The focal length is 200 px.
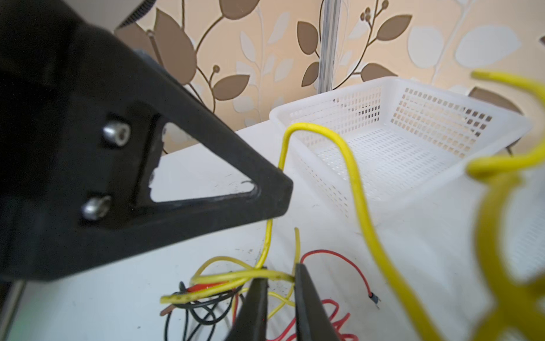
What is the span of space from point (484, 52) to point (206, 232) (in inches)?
20.32

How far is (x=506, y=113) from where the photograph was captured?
0.303 meters

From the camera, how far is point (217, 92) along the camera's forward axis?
0.525 metres

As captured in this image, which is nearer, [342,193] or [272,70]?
[342,193]

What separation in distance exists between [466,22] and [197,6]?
0.518 meters

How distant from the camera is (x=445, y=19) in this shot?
1.153ft

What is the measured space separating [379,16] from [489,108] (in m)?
0.305

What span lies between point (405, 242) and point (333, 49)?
55.2 centimetres

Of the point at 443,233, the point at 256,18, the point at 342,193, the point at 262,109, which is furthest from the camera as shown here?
the point at 262,109

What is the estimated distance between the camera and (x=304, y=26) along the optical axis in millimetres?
548

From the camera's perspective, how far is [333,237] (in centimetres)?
28.6

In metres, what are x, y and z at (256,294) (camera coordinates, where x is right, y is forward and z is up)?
(-0.006, 0.075, -0.043)

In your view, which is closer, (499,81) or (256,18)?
(499,81)

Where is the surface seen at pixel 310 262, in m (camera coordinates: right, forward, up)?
(0.052, 0.265, -0.114)

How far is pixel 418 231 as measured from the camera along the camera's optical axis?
0.281 metres

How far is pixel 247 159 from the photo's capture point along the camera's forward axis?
0.077m

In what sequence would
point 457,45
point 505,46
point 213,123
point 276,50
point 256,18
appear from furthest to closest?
point 276,50 → point 256,18 → point 457,45 → point 505,46 → point 213,123

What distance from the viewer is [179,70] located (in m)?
0.458

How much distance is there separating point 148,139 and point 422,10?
549mm

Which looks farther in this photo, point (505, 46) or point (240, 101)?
point (240, 101)

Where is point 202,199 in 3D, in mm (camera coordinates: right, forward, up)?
(-28, 82, -11)

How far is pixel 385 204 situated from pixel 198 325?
234 millimetres

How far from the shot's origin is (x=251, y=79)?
0.551m
